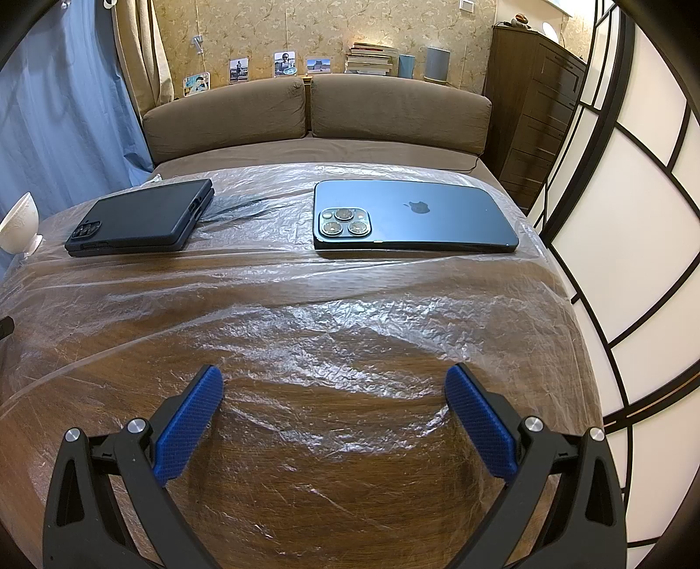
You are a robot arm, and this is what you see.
Q1. Estimate the camera's range to the spot at (408,371).
A1. 12.3 centimeters.

Q2. Estimate the camera's range to the spot at (395,85).
A2. 99.6 centimeters.

Q3. Estimate the camera's range to the spot at (400,328).
A3. 13.6 centimeters.

Q4. Estimate the camera's range to the spot at (332,384).
A4. 11.9 centimeters.

Q5. Estimate the camera's range to the spot at (306,81).
A5. 107.7 centimeters.

Q6. Estimate the camera's range to the spot at (436,242).
A6. 16.4 centimeters.

